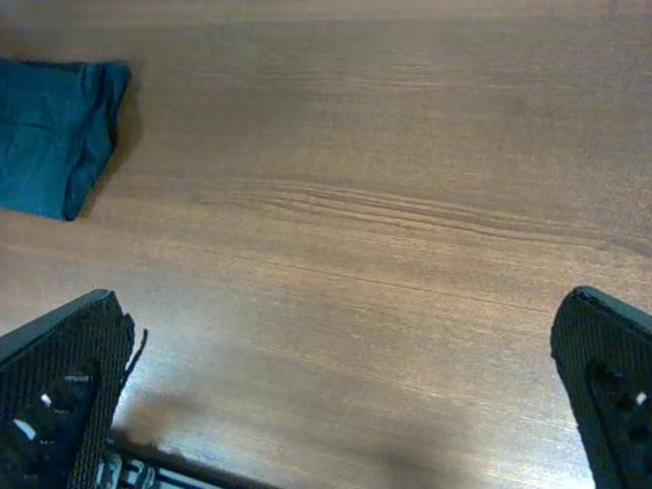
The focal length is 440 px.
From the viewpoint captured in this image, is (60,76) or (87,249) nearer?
(87,249)

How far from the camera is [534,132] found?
1.603ft

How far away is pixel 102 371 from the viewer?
9.5 cm

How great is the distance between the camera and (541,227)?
0.465 meters

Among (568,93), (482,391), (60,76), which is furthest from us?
(60,76)

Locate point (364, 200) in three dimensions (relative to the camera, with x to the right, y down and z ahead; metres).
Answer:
(0.047, -0.053, 0.531)

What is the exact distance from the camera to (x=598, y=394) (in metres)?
0.086

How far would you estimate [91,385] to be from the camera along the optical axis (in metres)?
0.093

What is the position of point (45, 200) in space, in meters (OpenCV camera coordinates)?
(-0.393, -0.062, 0.629)

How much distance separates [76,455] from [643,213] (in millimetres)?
520

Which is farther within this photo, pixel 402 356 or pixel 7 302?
pixel 7 302

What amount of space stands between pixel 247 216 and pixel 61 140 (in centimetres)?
30.6

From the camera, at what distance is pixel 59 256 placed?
65.1 centimetres

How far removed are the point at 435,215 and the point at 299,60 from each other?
0.289 m

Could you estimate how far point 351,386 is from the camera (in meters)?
0.489

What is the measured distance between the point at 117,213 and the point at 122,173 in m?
0.062

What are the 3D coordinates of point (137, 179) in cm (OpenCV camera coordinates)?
(-26.8, -9.2, 63.9)

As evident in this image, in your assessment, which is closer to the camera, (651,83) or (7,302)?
(651,83)

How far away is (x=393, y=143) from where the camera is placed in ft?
1.759

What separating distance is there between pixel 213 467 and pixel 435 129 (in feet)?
1.562

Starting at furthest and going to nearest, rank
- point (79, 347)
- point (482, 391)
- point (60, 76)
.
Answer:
1. point (60, 76)
2. point (482, 391)
3. point (79, 347)

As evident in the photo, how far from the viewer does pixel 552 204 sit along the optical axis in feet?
1.532

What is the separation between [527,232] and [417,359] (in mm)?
181
